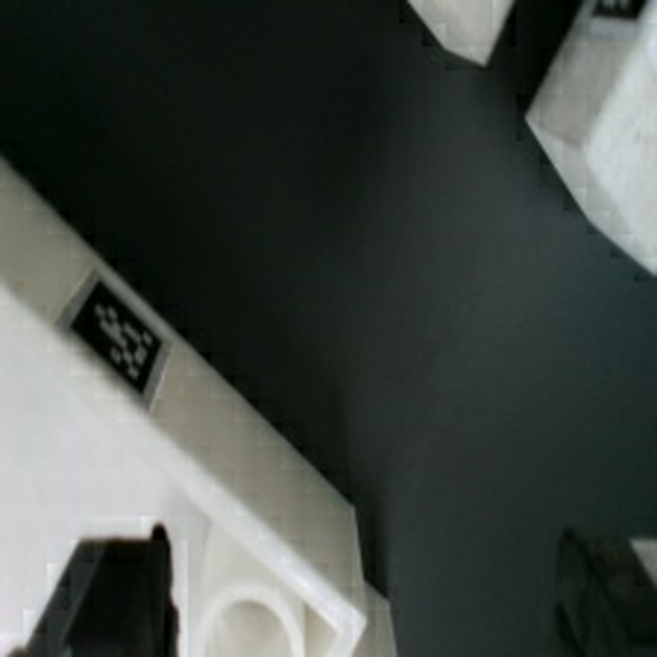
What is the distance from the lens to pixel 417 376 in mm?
156

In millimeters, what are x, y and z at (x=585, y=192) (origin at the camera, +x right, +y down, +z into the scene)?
(70, -21, 130)

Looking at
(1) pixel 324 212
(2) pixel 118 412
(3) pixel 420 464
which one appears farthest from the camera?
(3) pixel 420 464

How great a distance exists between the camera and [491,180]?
143 millimetres

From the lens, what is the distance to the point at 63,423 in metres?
0.15

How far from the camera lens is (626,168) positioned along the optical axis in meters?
0.11

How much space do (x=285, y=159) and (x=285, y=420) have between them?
0.05 meters

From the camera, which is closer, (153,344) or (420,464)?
(153,344)

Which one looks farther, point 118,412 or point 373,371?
point 373,371

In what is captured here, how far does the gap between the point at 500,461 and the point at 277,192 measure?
0.10 m

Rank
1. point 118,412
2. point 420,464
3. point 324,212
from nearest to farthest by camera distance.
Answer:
point 118,412 → point 324,212 → point 420,464

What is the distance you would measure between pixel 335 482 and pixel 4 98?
119 millimetres

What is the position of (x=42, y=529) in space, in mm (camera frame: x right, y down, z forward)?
(-98, 39, 156)

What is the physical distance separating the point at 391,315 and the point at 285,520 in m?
0.05

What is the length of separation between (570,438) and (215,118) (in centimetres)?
13.5

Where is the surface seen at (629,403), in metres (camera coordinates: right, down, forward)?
(0.104, 0.016, 0.164)

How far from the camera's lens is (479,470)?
16.6 centimetres

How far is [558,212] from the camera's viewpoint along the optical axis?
14.7 centimetres

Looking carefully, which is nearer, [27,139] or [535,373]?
[27,139]

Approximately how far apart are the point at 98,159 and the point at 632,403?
181 millimetres

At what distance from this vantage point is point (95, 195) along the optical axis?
5.34 inches

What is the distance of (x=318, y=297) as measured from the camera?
147 mm

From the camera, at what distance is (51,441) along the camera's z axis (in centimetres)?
15.0
